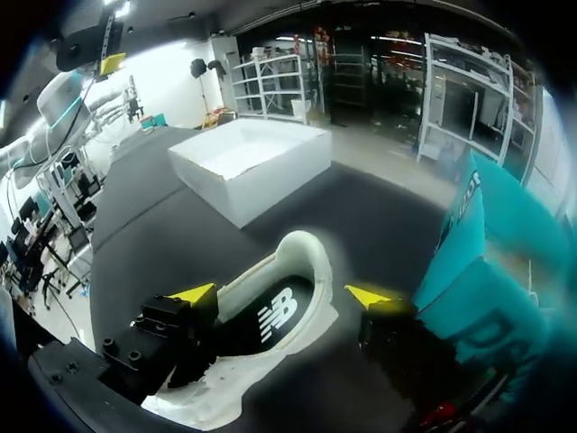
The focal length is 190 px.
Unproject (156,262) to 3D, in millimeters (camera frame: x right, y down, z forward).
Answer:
(-235, 84, 292)

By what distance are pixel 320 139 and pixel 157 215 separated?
1.411 feet

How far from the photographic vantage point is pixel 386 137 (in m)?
2.67

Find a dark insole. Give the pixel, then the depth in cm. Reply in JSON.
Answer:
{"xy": [271, 317], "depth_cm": 17.1}

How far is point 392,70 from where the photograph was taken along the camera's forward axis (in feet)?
8.10

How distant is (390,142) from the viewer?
2.51 m

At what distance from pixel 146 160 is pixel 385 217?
108.3 centimetres

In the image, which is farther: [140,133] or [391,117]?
[391,117]

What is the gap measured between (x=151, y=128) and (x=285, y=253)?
2537 millimetres

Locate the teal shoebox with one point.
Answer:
[491, 262]

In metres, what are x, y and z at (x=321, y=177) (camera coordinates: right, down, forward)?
(0.091, -0.095, 0.434)

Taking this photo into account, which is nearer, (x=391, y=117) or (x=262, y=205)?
(x=262, y=205)

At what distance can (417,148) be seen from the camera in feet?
6.63

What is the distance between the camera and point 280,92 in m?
3.17

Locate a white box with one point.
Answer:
(253, 166)

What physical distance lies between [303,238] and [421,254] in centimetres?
23.6

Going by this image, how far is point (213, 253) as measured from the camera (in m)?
0.30

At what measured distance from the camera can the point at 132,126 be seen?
2675 millimetres

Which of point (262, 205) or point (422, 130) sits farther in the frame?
point (422, 130)

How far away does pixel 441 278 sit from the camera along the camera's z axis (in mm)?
129
